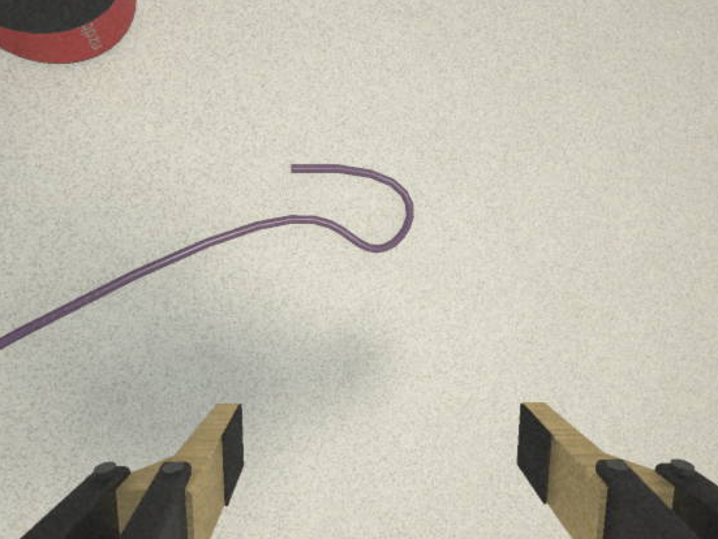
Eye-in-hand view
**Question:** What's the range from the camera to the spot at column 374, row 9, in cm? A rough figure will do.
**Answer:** 30 cm

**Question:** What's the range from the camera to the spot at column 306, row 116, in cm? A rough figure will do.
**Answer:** 27 cm

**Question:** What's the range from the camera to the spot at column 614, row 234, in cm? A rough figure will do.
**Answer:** 34 cm

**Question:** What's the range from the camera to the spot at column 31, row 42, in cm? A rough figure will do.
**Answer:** 21 cm

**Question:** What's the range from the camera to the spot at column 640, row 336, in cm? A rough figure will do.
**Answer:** 34 cm

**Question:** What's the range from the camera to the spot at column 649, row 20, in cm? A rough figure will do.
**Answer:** 37 cm

